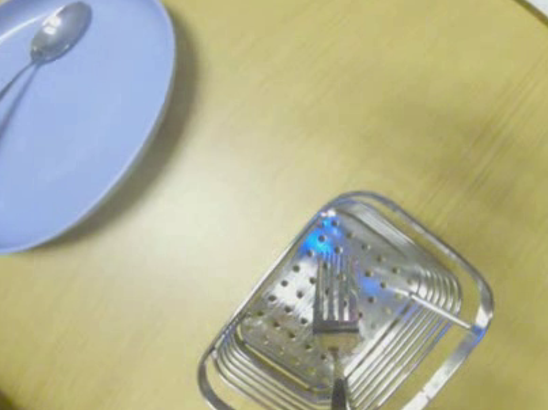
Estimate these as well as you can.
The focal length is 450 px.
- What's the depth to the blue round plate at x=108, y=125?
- 263 millimetres
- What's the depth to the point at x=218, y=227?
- 258 millimetres
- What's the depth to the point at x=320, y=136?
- 260 millimetres
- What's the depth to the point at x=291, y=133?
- 261 millimetres
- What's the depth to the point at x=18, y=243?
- 245 millimetres
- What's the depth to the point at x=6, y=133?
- 272 millimetres
